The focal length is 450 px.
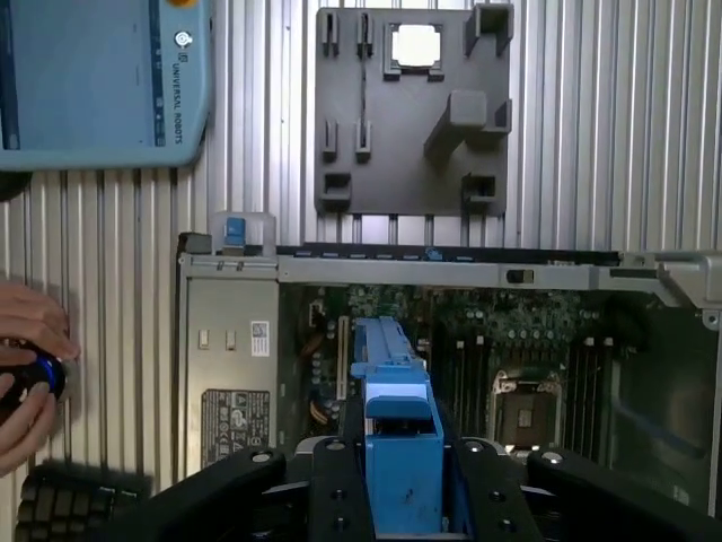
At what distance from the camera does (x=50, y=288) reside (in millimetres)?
493

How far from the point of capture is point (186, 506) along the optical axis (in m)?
0.08

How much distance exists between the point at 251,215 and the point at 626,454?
0.43m

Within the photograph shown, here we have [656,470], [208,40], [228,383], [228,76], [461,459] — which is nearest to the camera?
[461,459]

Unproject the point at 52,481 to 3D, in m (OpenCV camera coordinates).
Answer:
(-0.331, 0.221, 0.472)

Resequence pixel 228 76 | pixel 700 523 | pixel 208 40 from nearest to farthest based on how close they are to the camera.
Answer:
pixel 700 523
pixel 208 40
pixel 228 76

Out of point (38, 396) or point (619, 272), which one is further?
point (38, 396)

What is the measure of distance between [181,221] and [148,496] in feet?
1.01

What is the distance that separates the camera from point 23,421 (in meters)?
0.43

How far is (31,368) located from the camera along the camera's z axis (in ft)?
1.48

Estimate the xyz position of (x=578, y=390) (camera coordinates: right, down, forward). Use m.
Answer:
(0.234, 0.122, 0.473)

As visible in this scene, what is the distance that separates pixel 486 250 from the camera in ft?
1.54

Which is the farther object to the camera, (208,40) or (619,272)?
(208,40)

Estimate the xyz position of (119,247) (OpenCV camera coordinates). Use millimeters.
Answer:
(-267, -31, 488)

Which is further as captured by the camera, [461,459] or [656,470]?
[656,470]

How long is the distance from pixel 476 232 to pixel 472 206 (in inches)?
1.14

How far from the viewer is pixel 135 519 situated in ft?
0.26

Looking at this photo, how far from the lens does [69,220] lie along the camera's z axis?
487mm

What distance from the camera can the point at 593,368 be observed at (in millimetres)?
471

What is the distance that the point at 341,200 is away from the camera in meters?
0.45

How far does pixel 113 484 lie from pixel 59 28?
19.11 inches

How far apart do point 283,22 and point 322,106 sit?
103 mm

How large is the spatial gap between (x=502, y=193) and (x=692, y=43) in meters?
0.27
